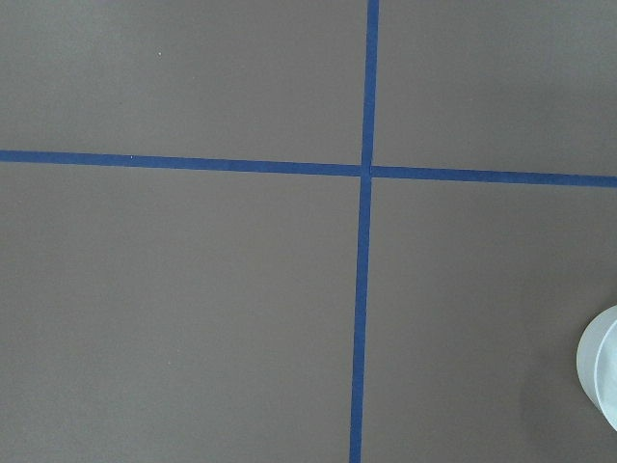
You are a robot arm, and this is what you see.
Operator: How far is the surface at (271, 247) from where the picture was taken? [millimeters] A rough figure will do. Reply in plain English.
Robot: The depth of the surface at (271, 247) is 382 millimetres.
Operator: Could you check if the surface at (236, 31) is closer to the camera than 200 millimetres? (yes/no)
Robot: No
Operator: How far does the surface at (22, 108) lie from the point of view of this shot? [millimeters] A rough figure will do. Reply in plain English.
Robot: In camera coordinates, the surface at (22, 108) has a depth of 387 millimetres.
